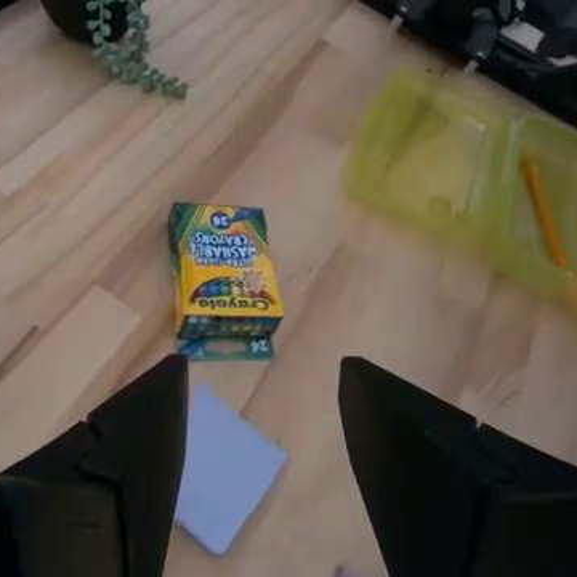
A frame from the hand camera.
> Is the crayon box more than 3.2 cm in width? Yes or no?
yes
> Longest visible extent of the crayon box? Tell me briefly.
Roughly 11.9 cm.
